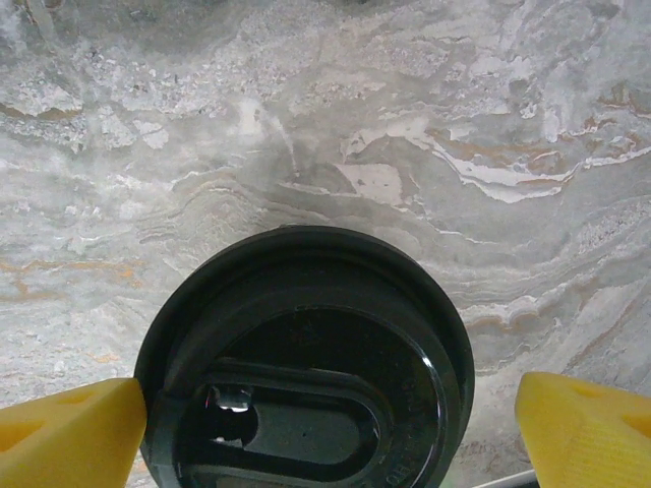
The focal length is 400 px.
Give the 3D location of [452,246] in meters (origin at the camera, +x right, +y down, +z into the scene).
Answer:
(0.068, 0.001, 0.215)

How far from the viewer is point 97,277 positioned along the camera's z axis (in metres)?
0.199

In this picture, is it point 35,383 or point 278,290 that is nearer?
point 278,290

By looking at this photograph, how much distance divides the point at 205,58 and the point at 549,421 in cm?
19.1

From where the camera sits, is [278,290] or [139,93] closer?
[278,290]

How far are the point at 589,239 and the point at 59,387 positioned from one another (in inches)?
11.85

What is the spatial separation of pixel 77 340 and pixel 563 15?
0.975ft

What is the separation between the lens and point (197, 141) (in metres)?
0.191

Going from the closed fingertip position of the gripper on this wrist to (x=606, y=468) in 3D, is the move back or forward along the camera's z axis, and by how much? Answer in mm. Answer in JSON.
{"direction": "back", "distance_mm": 27}

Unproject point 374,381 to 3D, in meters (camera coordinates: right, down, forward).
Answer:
(0.011, 0.032, 0.091)

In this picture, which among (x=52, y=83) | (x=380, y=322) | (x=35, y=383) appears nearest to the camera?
(x=380, y=322)

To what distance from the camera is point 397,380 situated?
0.302 feet

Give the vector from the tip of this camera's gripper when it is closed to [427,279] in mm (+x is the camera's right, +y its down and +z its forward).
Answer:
(25, -27, 9)

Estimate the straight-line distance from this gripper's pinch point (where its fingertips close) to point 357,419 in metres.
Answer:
0.008

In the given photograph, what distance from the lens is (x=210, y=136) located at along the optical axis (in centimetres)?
19.2

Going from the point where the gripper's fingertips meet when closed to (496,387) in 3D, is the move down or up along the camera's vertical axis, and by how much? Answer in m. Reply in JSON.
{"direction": "down", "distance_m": 0.050}

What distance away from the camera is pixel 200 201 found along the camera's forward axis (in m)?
0.197

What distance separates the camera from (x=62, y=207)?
19.1cm

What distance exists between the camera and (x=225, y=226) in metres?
0.201

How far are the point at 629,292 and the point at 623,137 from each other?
90 millimetres

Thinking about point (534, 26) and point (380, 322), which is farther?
point (534, 26)

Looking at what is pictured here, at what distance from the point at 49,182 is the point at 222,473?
0.168 metres

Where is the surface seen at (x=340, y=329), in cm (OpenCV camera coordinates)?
(0.3, 1.9, 8.8)

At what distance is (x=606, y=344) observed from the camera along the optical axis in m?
0.237

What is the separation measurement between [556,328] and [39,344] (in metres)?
0.285

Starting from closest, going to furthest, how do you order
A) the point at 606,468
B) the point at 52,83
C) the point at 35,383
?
the point at 606,468 < the point at 52,83 < the point at 35,383

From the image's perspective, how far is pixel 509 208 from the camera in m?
0.214
